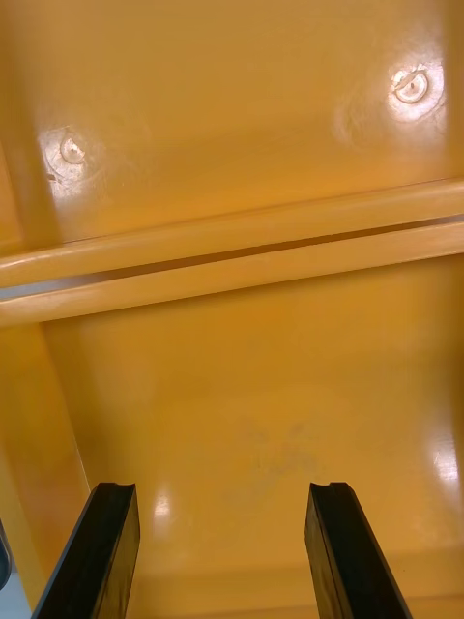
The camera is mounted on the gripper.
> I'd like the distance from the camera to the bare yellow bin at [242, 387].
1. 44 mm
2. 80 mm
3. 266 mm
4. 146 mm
3
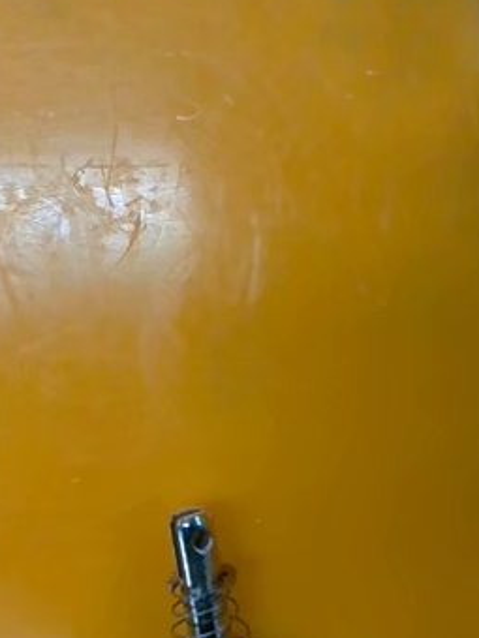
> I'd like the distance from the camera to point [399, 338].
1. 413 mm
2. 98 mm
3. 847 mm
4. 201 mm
2
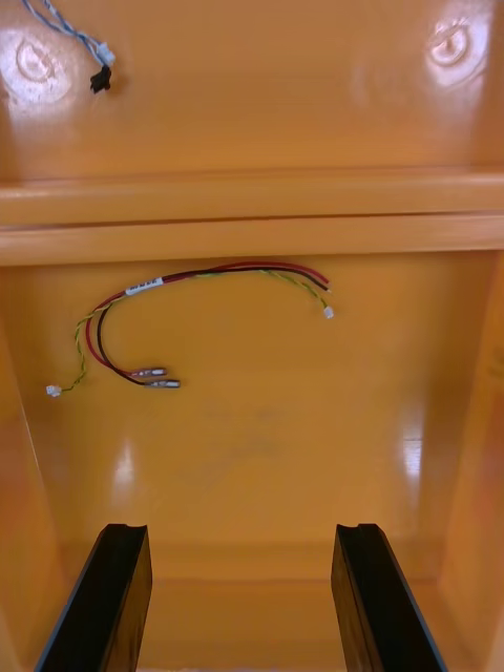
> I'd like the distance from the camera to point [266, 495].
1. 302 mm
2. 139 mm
1
